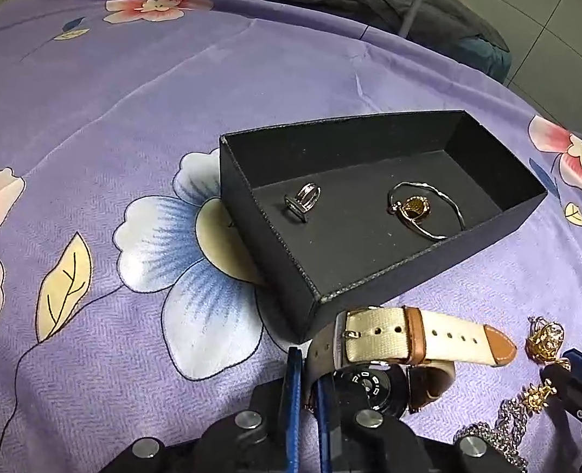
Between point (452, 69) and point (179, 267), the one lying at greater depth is point (452, 69).
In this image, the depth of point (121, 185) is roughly 175 mm.
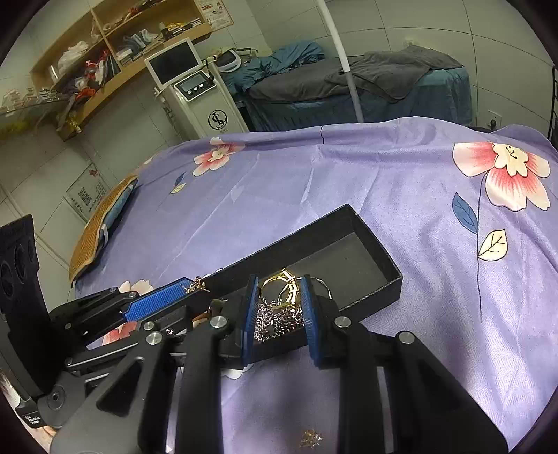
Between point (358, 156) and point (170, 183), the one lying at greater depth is point (170, 183).
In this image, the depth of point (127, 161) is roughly 1489 mm.
